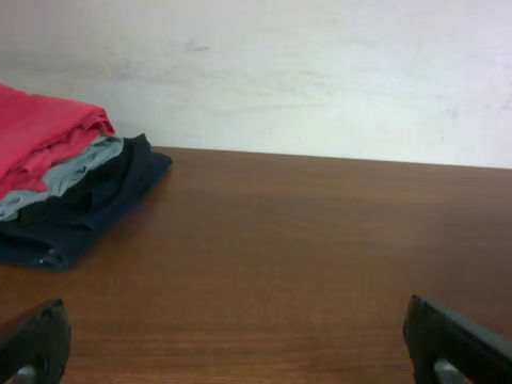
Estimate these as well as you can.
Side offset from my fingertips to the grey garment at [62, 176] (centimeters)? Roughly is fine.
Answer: 20 cm left, approximately.
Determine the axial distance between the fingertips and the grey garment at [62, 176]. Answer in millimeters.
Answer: Around 292 mm to go.
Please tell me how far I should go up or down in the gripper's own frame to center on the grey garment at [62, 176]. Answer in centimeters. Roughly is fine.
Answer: Move the gripper 9 cm down.
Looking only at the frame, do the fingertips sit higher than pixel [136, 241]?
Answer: No.
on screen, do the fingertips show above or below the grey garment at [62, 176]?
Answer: The fingertips appear below the grey garment at [62, 176] in the image.
